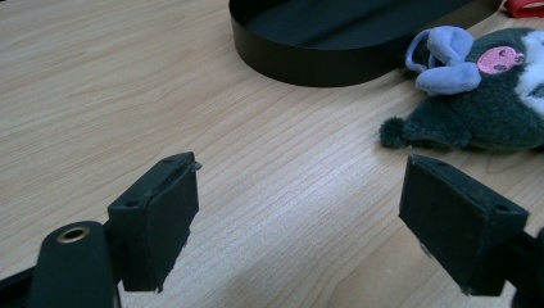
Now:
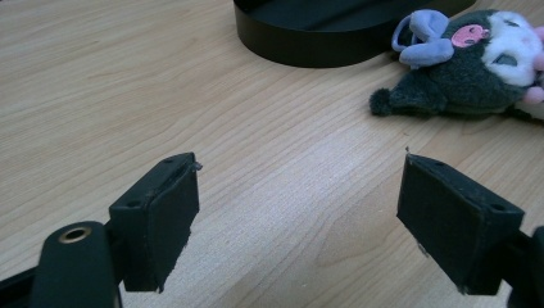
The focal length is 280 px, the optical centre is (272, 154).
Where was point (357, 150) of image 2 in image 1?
[364, 191]
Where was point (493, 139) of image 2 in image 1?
[523, 179]
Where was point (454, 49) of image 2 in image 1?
[481, 76]
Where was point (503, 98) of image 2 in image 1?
[540, 137]
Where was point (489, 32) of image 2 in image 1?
[524, 57]
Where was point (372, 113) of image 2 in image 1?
[382, 145]
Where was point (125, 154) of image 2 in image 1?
[102, 191]
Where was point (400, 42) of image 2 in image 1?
[415, 60]
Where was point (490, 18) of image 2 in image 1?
[525, 39]
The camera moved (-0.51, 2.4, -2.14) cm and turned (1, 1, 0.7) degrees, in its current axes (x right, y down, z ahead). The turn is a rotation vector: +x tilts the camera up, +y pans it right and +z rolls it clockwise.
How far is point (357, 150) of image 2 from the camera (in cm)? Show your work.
Same point in image 1: (364, 191)
Lens distortion: small
Corrected for the turn = (364, 191) rotated by (-1, -1, -0.7) degrees = (359, 195)
Parallax in y = 195 - 150 = 45 px
Pixels from centre = 195 - 154 = 41 px
Depth = (focal length * move down - pixels from centre * move ahead) / parallax = (280 * 2.4 - 41 * (-2.14)) / 45 = (672 - (-87.74)) / 45 = 759.74 / 45 = 16.9 cm
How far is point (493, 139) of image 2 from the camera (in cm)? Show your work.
Same point in image 1: (523, 179)
Lens distortion: small
Corrected for the turn = (523, 179) rotated by (-1, -1, -0.7) degrees = (515, 181)
Parallax in y = 181 - 139 = 42 px
Pixels from centre = 181 - 154 = 27 px
Depth = (focal length * move down - pixels from centre * move ahead) / parallax = (280 * 2.4 - 27 * (-2.14)) / 42 = (672 - (-57.78)) / 42 = 729.78 / 42 = 17.4 cm
